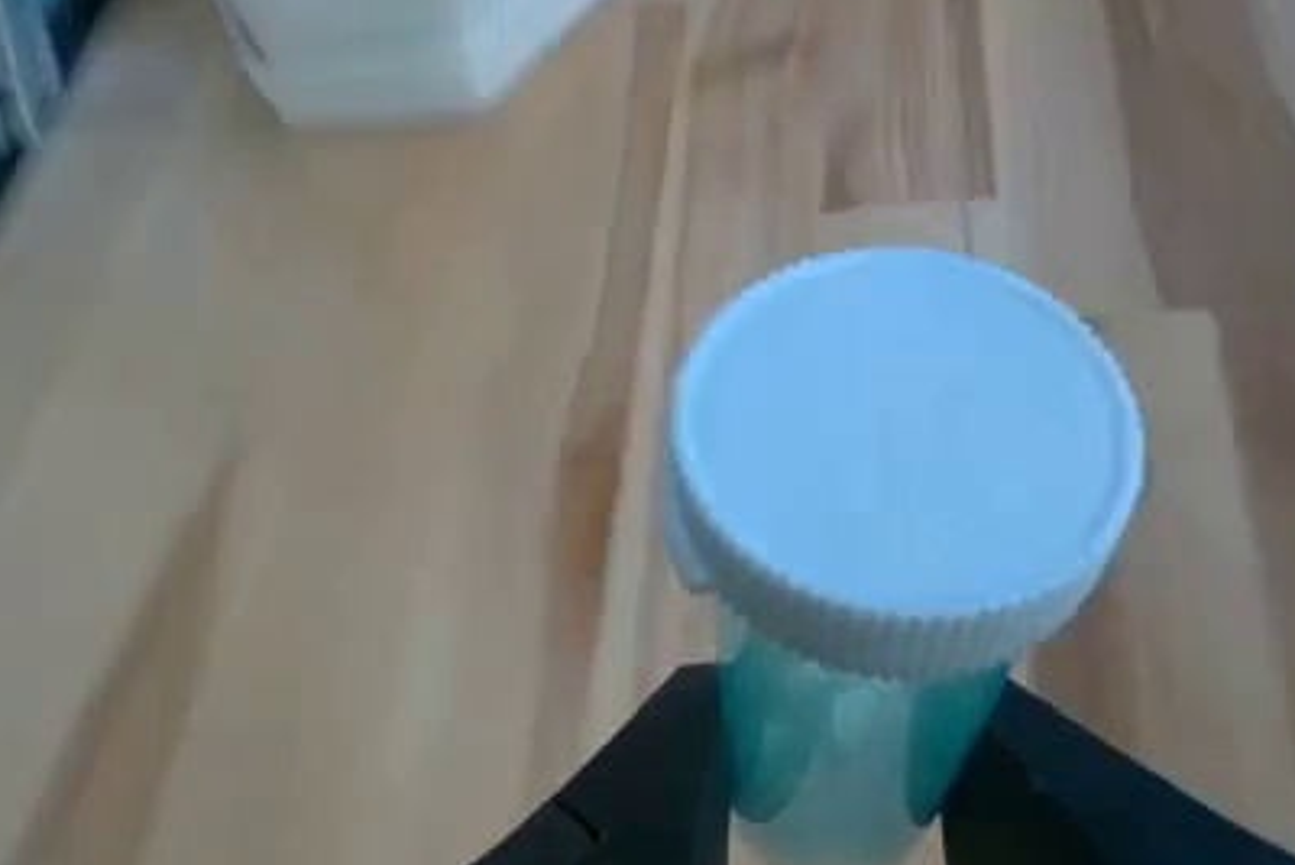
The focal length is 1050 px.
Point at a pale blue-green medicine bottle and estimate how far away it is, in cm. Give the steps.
Pixel: (904, 448)
Edge pixels: (672, 415), (1019, 654)
Span in the image = sqrt((1019 - 672)^2 + (654 - 415)^2) = 421 px
Physical span: about 2.4 cm
Depth = focal length * physical span / span in the image = 1050 * 2.4 / 421 = 6.0 cm
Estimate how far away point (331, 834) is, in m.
0.213
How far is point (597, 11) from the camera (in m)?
0.331
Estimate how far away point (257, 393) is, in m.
0.278
